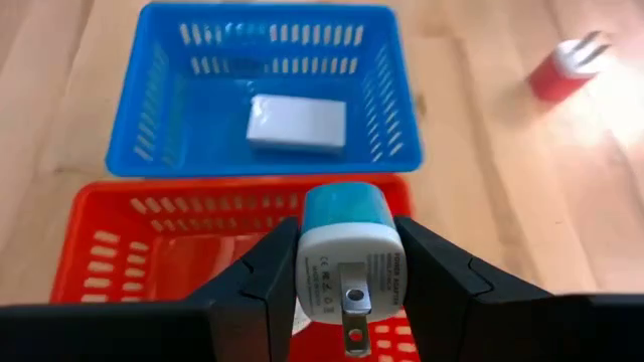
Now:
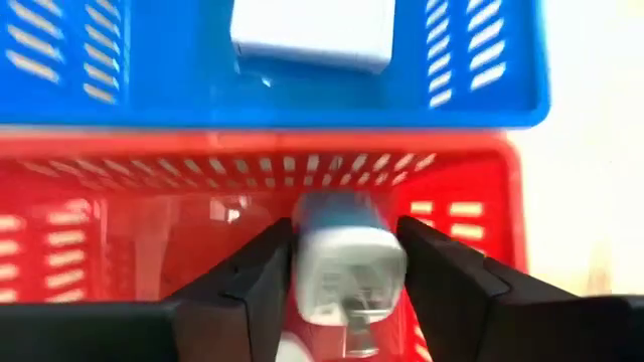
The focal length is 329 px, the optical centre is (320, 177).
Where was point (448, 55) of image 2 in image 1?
[379, 140]
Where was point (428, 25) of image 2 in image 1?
[369, 124]
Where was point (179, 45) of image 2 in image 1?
[214, 143]
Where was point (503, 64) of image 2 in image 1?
[402, 142]
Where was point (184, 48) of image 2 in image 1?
[217, 145]
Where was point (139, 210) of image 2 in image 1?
[182, 246]
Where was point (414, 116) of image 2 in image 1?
[347, 166]
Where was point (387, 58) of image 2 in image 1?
[343, 144]
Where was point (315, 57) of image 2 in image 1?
[299, 146]
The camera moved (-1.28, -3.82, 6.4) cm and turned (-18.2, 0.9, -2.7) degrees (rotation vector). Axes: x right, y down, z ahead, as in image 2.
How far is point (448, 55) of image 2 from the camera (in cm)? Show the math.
Same point in image 1: (379, 140)
Lens distortion: small
Without the rotation = (379, 140) rotated by (18.2, -0.9, 2.7) degrees = (383, 30)
Parallax in x = 383 - 448 = -65 px
Pixels from centre = 383 - 320 = 63 px
Depth = (focal length × move right - pixels from centre × move ahead) / parallax = (329 × (-1.28) - 63 × 6.4) / (-65) = (-421.12 - 403.2) / (-65) = -824.32 / (-65) = 12.7 cm
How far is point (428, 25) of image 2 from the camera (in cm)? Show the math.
Same point in image 1: (369, 124)
Lens distortion: small
Without the rotation = (369, 124) rotated by (18.2, -0.9, 2.7) degrees = (374, 10)
Parallax in x = 374 - 428 = -54 px
Pixels from centre = 374 - 320 = 54 px
Depth = (focal length × move right - pixels from centre × move ahead) / parallax = (329 × (-1.28) - 54 × 6.4) / (-54) = (-421.12 - 345.6) / (-54) = -766.72 / (-54) = 14.2 cm
